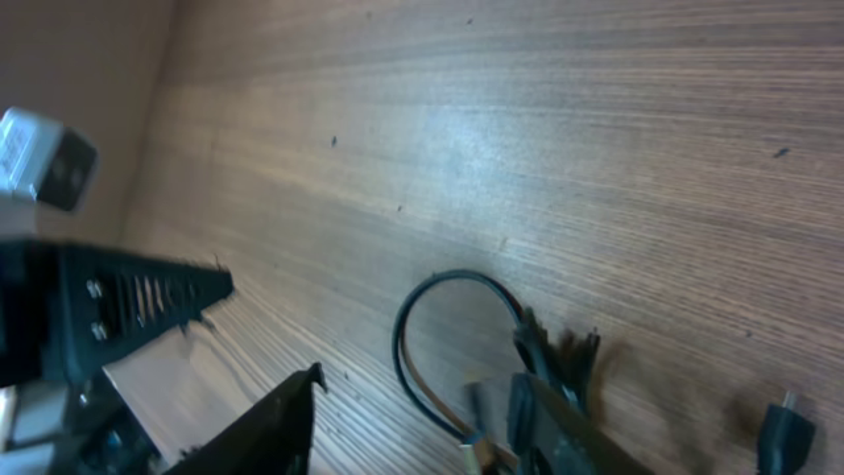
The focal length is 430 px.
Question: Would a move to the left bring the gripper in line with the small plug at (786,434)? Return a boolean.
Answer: False

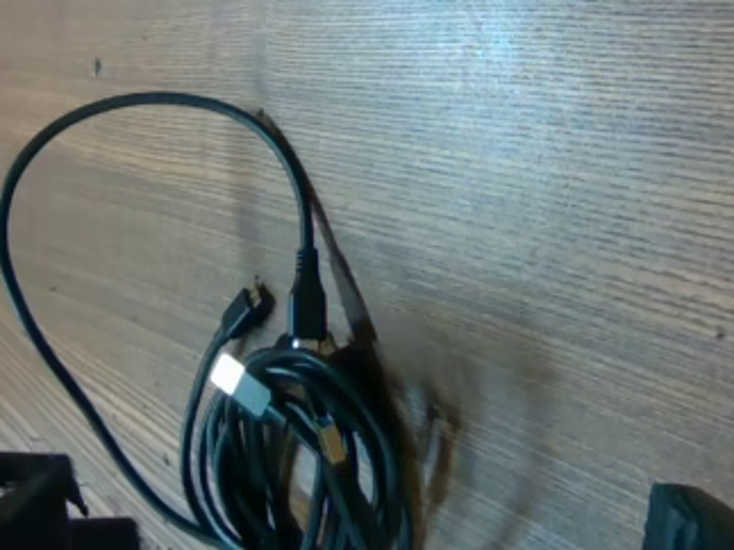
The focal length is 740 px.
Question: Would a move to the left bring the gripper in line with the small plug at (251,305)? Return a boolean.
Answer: True

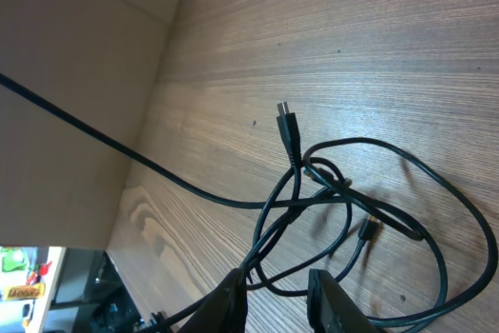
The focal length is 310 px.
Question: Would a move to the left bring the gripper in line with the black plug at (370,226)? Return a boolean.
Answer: False

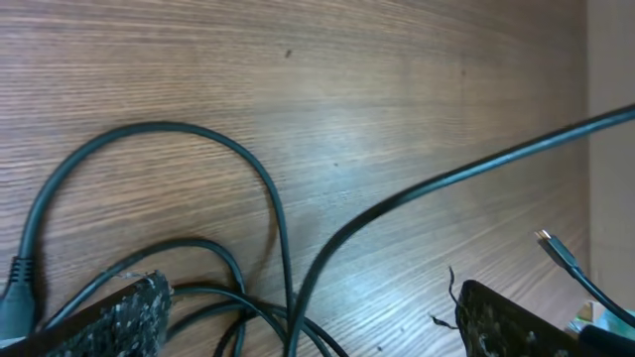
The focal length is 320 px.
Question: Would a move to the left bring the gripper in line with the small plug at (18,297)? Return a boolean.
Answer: True

